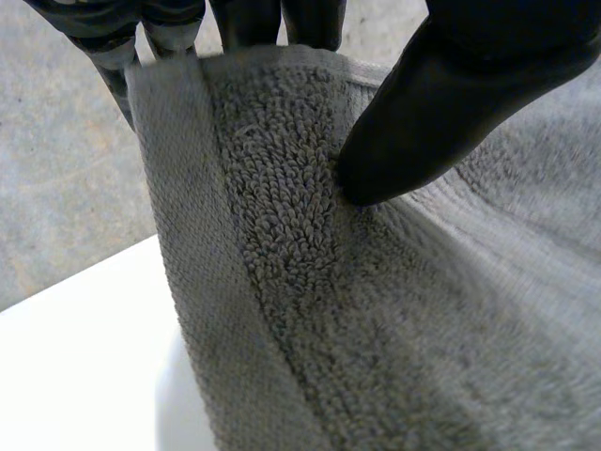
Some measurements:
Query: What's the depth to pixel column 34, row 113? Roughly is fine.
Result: Approx. 18 in.
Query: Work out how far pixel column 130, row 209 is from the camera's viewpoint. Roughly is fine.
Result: Approx. 20 in.
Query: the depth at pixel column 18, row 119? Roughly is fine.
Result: Approx. 17 in.
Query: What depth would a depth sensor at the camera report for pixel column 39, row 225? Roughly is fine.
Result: Approx. 19 in.
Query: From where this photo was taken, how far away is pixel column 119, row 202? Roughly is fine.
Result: Approx. 20 in.
